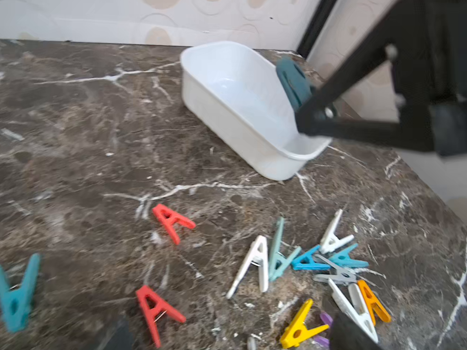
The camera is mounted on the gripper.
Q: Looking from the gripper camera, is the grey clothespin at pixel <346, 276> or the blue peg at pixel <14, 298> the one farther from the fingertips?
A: the grey clothespin
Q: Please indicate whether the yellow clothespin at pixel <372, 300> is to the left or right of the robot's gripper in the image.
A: right
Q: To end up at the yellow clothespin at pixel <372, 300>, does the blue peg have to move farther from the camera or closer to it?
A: farther
